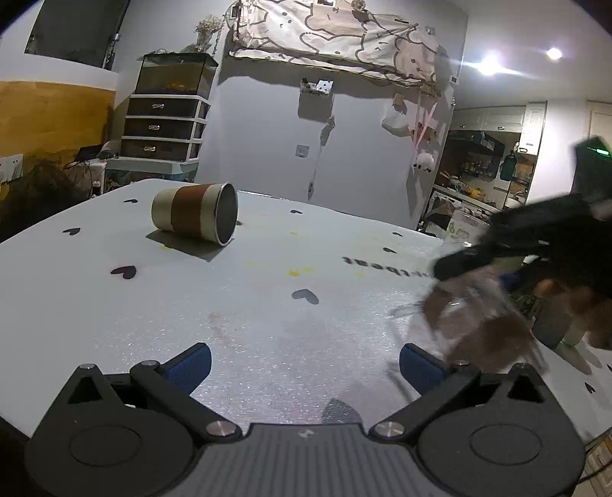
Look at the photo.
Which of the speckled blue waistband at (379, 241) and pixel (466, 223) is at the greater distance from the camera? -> Speckled blue waistband not found
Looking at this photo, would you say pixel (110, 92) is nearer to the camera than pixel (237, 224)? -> No
